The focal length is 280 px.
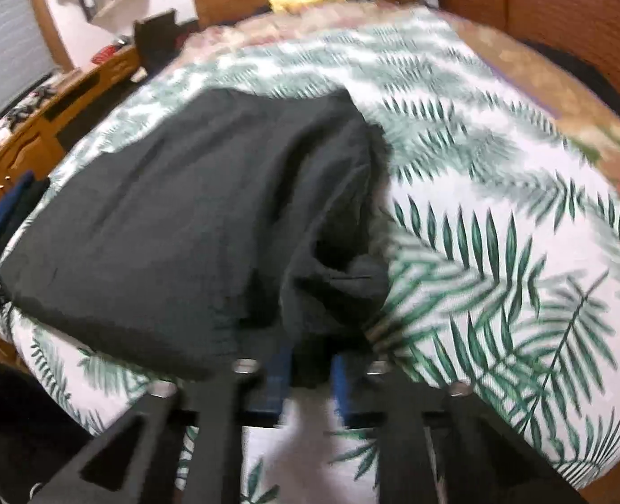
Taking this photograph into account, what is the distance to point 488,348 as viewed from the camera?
0.342 feet

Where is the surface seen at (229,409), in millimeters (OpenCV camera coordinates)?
(-21, 42, 62)

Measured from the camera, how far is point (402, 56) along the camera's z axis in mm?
390

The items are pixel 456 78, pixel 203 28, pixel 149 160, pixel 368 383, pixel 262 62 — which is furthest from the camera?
pixel 203 28

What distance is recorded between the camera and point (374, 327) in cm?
12.4

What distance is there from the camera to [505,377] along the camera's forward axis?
9.3 cm

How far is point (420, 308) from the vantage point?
126 mm

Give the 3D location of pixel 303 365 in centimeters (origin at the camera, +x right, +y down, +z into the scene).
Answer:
(-0.3, 4.5, 10.3)

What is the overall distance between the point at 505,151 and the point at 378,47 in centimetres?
43.4

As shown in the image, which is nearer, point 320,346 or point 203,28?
point 320,346

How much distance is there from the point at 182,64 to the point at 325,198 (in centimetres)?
132.4

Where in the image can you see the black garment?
(191, 223)

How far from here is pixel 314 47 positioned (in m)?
0.542

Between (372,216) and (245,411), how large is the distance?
0.139m

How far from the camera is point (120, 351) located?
0.136 meters

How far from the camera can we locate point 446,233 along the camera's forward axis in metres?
0.152

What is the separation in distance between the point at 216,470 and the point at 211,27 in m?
2.151

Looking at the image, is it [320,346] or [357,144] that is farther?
[357,144]
